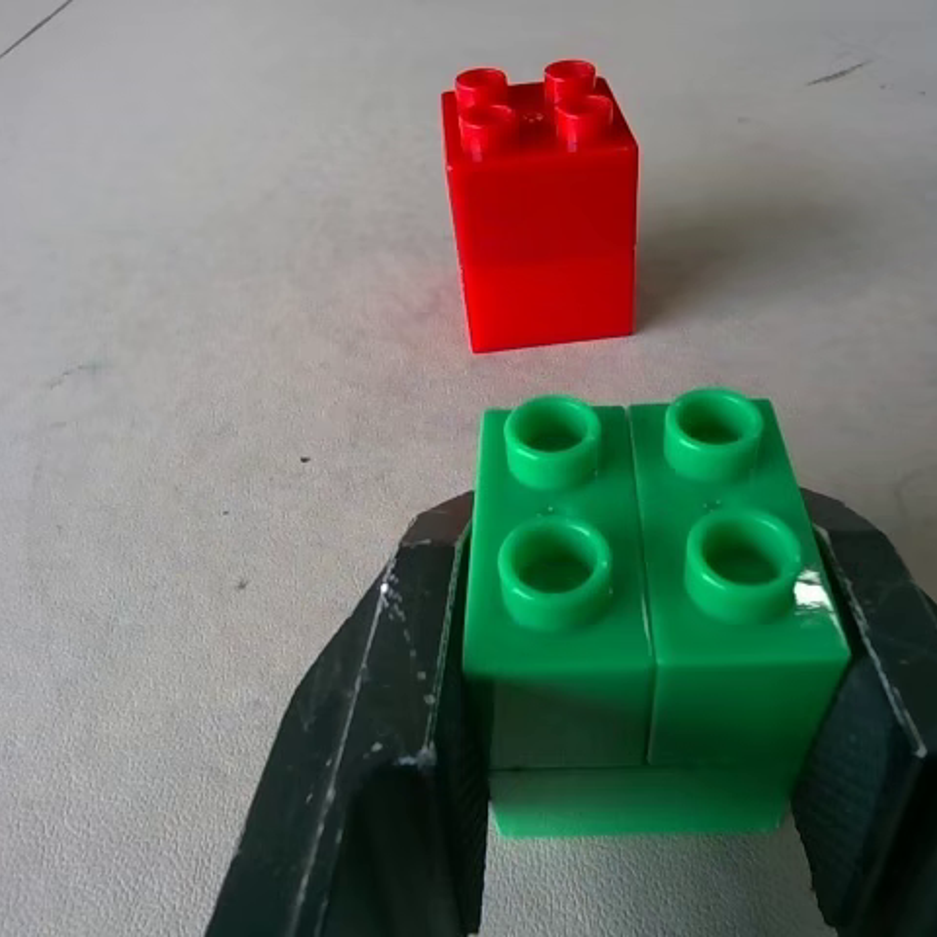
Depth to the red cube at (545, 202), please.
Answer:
Maybe 14.7 cm.
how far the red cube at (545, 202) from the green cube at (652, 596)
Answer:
Approximately 10.1 cm.
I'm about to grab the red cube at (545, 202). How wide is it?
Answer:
Just about 3.6 cm.
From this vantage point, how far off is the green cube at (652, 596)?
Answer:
6.9 cm from the camera.
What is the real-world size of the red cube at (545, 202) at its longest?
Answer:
5.3 cm or so.
